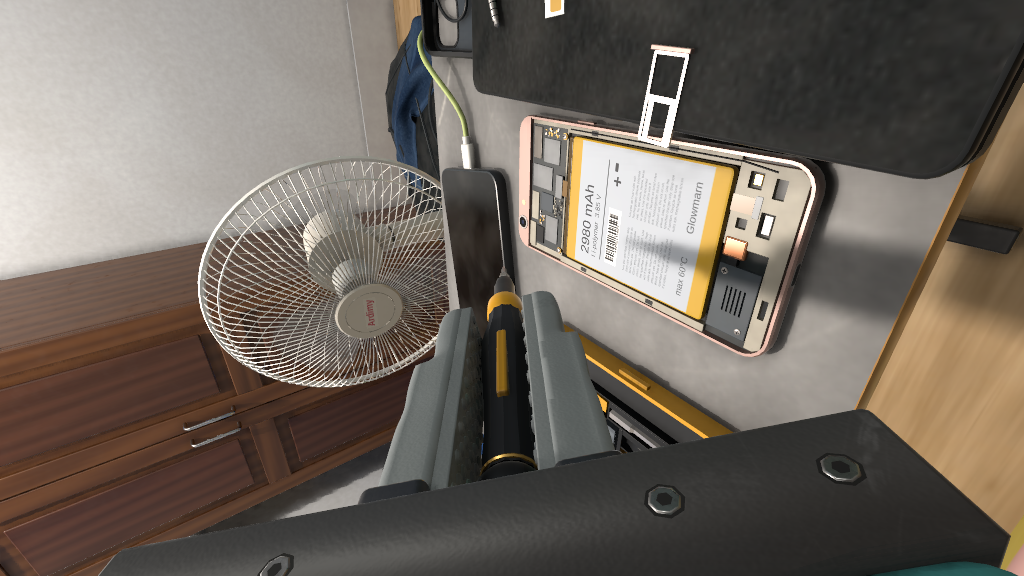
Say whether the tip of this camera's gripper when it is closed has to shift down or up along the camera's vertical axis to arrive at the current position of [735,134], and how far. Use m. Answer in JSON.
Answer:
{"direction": "up", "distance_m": 0.061}

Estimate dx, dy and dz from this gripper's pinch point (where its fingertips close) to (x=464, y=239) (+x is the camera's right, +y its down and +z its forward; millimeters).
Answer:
(-32, -49, 183)

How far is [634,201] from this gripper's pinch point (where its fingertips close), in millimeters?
90

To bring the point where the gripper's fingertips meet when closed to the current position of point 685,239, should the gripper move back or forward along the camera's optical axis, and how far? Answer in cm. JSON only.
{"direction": "forward", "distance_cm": 3.1}

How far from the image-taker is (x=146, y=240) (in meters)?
1.477

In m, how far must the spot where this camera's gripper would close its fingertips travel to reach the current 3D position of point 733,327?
0.093

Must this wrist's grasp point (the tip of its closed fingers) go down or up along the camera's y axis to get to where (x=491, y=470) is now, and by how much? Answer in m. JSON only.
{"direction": "down", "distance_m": 0.025}

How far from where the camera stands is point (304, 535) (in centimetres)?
6.3

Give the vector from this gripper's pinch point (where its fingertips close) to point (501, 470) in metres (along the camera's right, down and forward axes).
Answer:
(0.001, 0.024, -0.060)

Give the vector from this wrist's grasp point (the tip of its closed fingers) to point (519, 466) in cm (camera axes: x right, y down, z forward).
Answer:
(0.4, 2.4, -5.9)

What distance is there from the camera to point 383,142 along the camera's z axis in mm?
1802

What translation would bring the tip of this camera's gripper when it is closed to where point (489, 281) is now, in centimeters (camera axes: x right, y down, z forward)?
(-1.3, -1.7, 16.9)

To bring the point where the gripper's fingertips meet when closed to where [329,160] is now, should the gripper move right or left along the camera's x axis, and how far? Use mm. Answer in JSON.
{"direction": "left", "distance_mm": 224}

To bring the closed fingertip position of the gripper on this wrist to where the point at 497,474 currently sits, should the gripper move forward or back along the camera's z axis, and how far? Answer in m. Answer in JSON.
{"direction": "back", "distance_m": 0.060}

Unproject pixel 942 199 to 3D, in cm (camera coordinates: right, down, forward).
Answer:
(11.6, -2.4, 12.2)

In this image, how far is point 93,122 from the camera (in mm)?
1301

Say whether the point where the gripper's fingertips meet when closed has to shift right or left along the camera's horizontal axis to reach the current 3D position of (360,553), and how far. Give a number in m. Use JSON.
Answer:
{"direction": "left", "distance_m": 0.017}
